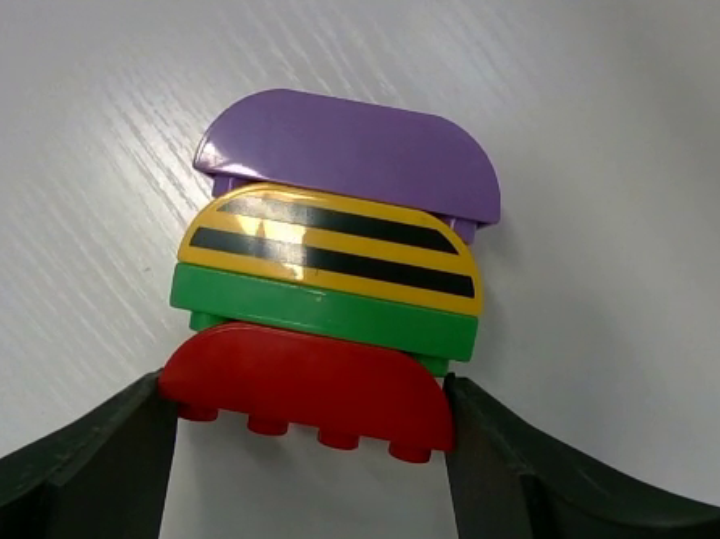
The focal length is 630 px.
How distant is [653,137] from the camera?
16.1 cm

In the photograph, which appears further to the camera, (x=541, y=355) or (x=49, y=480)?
(x=541, y=355)

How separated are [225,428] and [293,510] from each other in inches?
1.10

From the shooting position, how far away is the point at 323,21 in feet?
0.53

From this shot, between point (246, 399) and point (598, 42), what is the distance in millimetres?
121

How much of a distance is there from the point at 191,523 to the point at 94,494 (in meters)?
0.07

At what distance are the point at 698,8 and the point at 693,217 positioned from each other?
5.1 centimetres

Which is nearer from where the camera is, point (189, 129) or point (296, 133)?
point (296, 133)

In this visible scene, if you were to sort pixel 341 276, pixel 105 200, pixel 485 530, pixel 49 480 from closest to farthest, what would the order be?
1. pixel 49 480
2. pixel 485 530
3. pixel 341 276
4. pixel 105 200

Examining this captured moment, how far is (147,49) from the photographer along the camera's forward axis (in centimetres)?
16.0

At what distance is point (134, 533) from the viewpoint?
0.368ft

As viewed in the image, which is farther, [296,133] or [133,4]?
[133,4]

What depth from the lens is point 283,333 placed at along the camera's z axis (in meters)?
0.13

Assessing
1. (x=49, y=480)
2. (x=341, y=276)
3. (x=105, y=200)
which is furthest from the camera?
(x=105, y=200)

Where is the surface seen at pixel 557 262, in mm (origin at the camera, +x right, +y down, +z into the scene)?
(50, -2, 161)

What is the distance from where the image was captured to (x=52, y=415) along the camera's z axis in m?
0.16

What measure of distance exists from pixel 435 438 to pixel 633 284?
0.07m

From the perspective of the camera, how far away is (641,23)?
0.16 metres

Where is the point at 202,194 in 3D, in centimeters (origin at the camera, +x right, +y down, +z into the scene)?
(-4.0, -1.9, 16.0)

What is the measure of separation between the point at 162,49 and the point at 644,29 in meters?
0.12

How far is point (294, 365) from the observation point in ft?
0.42

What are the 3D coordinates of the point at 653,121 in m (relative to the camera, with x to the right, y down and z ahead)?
(0.073, -0.036, 0.161)

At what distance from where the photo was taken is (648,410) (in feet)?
0.53
